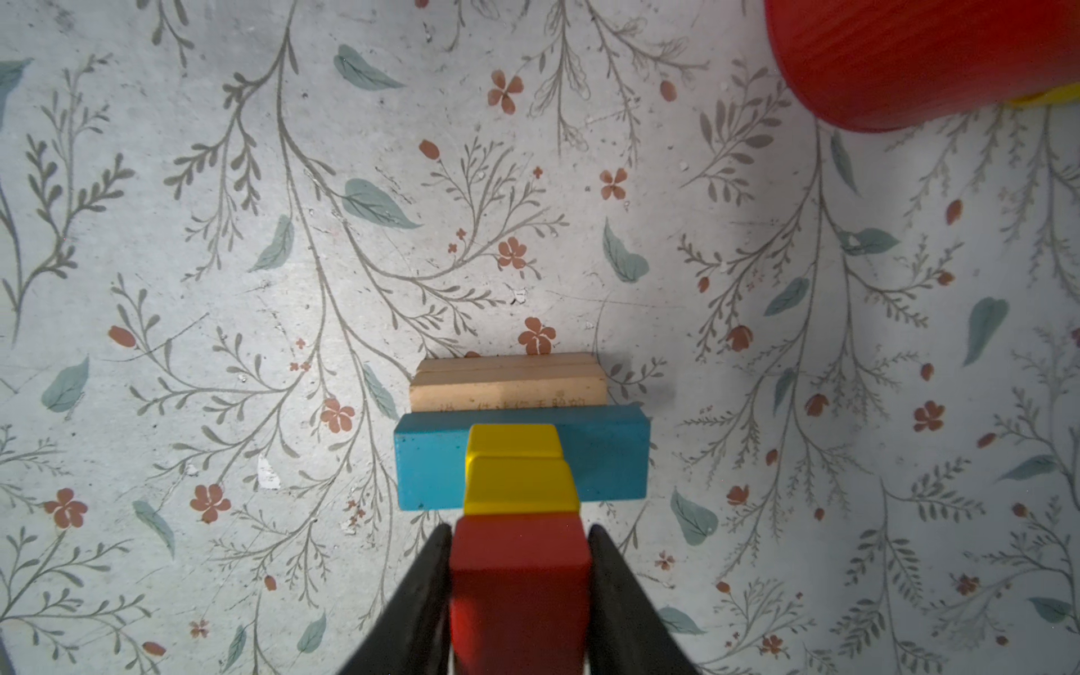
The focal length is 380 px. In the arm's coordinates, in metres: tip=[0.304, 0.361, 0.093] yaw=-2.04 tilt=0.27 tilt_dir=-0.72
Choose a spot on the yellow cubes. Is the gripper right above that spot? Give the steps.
Yellow cubes: at (517, 470)
Where the gripper would land: (516, 547)
Offset right in the image ≈ 0.001 m
Offset up in the image ≈ 0.013 m
Image right, in the arm's axes = (cos(yaw), sin(yaw)) = (cos(-2.04), sin(-2.04)) = (-0.452, -0.892)
Image up, in the arm's axes = (-sin(yaw), cos(yaw)) = (0.892, -0.452)
Move = offset right × image right + offset up × image up = 0.001 × (-0.452, -0.892) + 0.013 × (0.892, -0.452) = (0.011, -0.007) m
Goal = tip + move = (0.304, 0.361) + (0.011, -0.007) = (0.315, 0.354) m
Length of the move = √(0.011² + (-0.007)²) = 0.013 m
Lined up (within 0.02 m)? 0.013 < 0.02, so yes
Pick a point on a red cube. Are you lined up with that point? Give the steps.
Red cube: at (520, 589)
Where the gripper would land: (516, 547)
Offset right in the image ≈ 0.000 m
Offset up in the image ≈ 0.006 m (as if seen from straight overhead; perspective puts the point's pixel below the landing spot)
Image right, in the arm's axes = (cos(yaw), sin(yaw)) = (cos(-2.04), sin(-2.04)) = (-0.452, -0.892)
Image up, in the arm's axes = (-sin(yaw), cos(yaw)) = (0.892, -0.452)
Move = offset right × image right + offset up × image up = 0.000 × (-0.452, -0.892) + 0.006 × (0.892, -0.452) = (0.005, -0.003) m
Goal = tip + move = (0.304, 0.361) + (0.005, -0.003) = (0.309, 0.358) m
Length of the move = √(0.005² + (-0.003)²) = 0.006 m
Lined up (within 0.02 m)? 0.006 < 0.02, so yes
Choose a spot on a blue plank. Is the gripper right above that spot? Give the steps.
Blue plank: at (432, 462)
Where the gripper would land: (516, 547)
Offset right in the image ≈ -0.026 m
Offset up in the image ≈ 0.000 m
Image right, in the arm's axes = (cos(yaw), sin(yaw)) = (cos(-2.04), sin(-2.04)) = (-0.452, -0.892)
Image up, in the arm's axes = (-sin(yaw), cos(yaw)) = (0.892, -0.452)
Move = offset right × image right + offset up × image up = -0.026 × (-0.452, -0.892) + 0.000 × (0.892, -0.452) = (0.012, 0.023) m
Goal = tip + move = (0.304, 0.361) + (0.012, 0.023) = (0.316, 0.384) m
Length of the move = √(0.012² + 0.023²) = 0.026 m
Lined up (within 0.02 m)? 0.026 ≥ 0.02, so no
